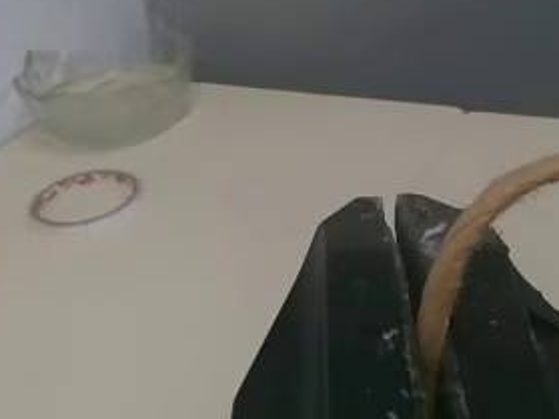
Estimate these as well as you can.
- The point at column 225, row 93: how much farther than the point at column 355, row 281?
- 681 mm
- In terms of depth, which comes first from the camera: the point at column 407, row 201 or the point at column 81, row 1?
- The point at column 407, row 201
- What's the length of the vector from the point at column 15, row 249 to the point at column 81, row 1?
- 296 mm
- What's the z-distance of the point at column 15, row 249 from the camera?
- 554 mm
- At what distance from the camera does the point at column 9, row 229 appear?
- 578 mm
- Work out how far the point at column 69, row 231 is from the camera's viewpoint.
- 564 mm
